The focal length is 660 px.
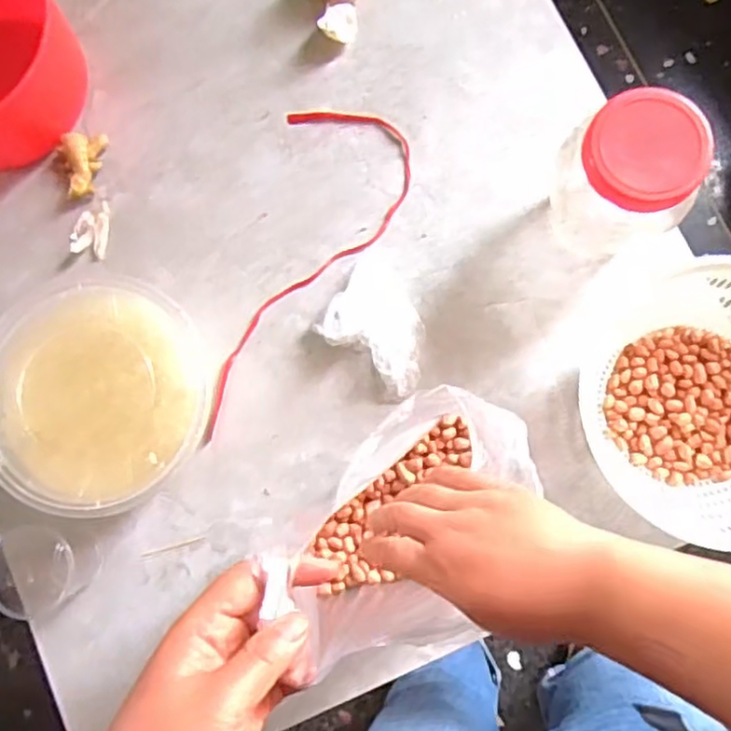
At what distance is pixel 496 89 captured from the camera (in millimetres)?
624

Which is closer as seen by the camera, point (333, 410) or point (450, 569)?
point (450, 569)

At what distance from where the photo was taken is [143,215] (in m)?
0.631

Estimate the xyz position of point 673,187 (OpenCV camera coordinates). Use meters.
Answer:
(0.217, -0.125, 0.466)

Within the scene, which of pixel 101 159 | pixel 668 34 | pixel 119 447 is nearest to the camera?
pixel 119 447

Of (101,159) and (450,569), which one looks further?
(101,159)

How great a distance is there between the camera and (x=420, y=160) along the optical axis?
2.041 feet

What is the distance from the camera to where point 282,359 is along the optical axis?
0.603 metres

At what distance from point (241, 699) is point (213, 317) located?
1.305ft

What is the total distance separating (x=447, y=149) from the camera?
62.3cm

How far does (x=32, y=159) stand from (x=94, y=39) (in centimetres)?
14.1

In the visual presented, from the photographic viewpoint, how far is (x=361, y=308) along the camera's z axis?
0.593m

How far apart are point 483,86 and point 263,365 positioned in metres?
0.335

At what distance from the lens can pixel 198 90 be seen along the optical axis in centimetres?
64.4

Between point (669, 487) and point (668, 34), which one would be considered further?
point (668, 34)

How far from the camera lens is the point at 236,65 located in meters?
0.642

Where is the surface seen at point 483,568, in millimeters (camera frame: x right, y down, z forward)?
(63, 109, 355)

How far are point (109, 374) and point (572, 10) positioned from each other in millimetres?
1124

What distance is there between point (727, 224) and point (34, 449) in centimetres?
116.2

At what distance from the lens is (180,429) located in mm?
516

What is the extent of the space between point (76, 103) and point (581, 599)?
61.6cm

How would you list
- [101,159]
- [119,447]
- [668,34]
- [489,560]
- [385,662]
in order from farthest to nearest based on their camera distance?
1. [668,34]
2. [101,159]
3. [385,662]
4. [119,447]
5. [489,560]

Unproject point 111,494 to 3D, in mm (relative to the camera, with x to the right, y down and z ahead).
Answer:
(-195, 99, 506)
